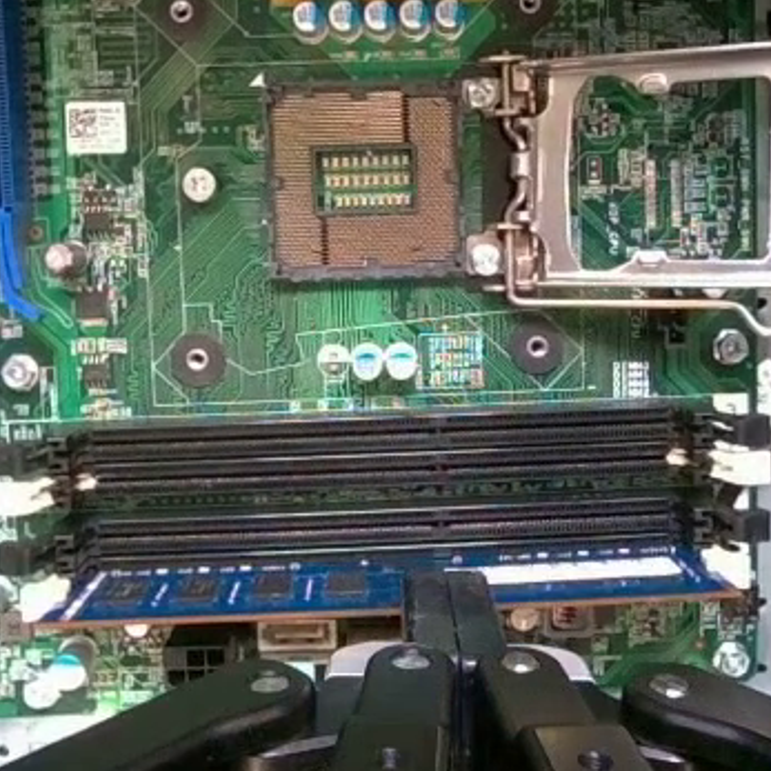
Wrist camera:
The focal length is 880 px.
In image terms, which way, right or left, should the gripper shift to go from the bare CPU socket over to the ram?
left

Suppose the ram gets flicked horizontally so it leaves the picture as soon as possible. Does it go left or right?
left

